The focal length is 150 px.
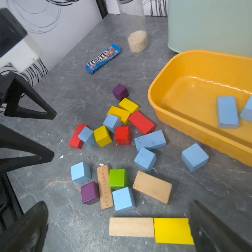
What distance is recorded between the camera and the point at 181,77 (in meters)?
0.36

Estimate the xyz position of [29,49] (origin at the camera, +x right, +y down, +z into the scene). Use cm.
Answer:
(-9.4, -7.0, 13.4)

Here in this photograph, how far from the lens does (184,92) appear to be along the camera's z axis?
350 mm

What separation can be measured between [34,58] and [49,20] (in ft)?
1.99

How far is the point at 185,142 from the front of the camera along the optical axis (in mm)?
297

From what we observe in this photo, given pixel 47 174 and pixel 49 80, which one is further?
pixel 49 80

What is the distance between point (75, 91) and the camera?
0.47 meters

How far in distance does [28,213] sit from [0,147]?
9.7 centimetres

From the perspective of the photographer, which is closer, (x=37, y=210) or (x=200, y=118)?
(x=37, y=210)

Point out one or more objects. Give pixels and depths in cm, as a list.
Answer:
- yellow brick [171,230]: 22.2 cm
- blue cube [122,198]: 24.7 cm

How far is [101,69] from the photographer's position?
0.49 m

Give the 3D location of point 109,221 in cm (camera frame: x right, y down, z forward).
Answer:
(-3.1, 16.1, 26.3)

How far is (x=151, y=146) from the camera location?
29.6 centimetres

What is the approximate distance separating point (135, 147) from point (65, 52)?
23.70 inches

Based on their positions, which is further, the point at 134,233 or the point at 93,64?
the point at 93,64

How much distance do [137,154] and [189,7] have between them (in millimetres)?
305

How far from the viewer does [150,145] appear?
297 millimetres

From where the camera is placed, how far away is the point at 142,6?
0.40m
